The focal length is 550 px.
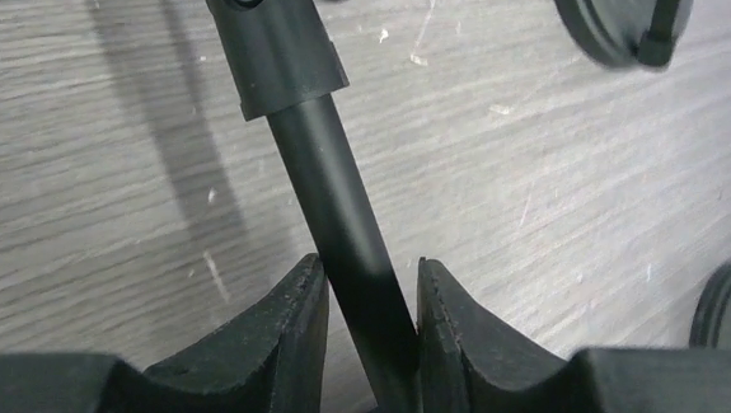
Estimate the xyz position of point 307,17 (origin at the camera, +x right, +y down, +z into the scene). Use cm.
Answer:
(-1.2, -4.0, 11.5)

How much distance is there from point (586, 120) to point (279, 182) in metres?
0.170

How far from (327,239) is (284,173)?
0.206 feet

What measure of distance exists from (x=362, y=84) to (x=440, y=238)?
0.069 meters

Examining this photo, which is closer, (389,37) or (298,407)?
(298,407)

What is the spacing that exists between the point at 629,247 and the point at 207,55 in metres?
0.243

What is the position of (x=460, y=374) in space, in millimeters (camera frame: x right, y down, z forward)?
(13, 23, 74)

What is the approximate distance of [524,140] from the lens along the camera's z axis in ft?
0.809

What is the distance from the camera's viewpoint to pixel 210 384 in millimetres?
67

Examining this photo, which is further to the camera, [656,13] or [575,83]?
[575,83]

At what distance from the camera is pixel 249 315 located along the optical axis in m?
0.102

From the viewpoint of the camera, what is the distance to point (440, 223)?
22.1cm

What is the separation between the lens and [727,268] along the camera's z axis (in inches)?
14.11

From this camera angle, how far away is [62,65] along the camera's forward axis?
0.146 meters

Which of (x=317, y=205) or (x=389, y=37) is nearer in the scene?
(x=317, y=205)

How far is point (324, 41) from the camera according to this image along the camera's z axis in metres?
0.118

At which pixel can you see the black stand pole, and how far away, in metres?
(348, 215), 0.123 metres

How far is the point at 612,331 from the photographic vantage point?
0.957 feet
